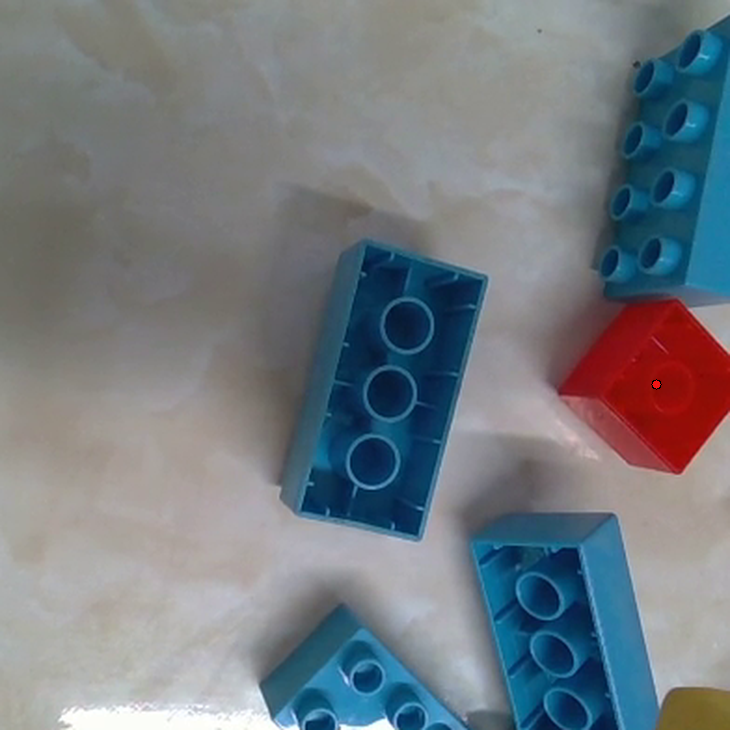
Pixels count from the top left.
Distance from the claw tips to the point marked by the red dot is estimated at 137mm.
